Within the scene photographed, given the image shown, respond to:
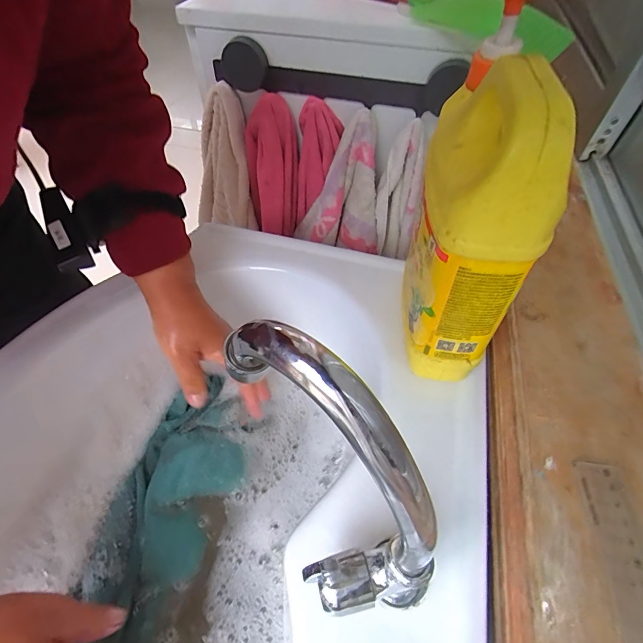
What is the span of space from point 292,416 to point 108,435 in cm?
19.3

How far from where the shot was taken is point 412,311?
0.292m

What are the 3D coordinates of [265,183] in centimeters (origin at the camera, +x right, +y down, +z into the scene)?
(-7.7, -19.0, 50.2)

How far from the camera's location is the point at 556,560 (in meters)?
0.207

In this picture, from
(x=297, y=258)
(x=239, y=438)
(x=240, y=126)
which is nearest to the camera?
(x=239, y=438)

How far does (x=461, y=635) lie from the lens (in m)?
0.221

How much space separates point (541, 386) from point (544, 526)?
9.8cm

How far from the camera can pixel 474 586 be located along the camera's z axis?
23.4cm

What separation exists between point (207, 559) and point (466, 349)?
301 mm

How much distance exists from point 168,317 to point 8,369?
0.537 ft

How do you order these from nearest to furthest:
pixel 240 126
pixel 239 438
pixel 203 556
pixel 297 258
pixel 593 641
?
pixel 593 641, pixel 203 556, pixel 239 438, pixel 297 258, pixel 240 126

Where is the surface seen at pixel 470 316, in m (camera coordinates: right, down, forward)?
(0.100, -0.003, 0.246)

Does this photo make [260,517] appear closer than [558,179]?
No

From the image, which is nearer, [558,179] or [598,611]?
[558,179]

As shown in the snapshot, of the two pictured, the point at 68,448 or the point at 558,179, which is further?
the point at 68,448

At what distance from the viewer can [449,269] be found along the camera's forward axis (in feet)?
0.720

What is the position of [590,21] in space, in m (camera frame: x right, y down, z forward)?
(0.554, -0.618, 0.752)

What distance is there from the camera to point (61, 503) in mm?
341

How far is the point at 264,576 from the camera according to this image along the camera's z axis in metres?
0.331

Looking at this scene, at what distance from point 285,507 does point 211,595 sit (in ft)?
0.309

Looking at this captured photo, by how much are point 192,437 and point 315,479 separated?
0.139 meters

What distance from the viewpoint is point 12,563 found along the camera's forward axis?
1.025 ft

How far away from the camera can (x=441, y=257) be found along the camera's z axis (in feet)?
0.727
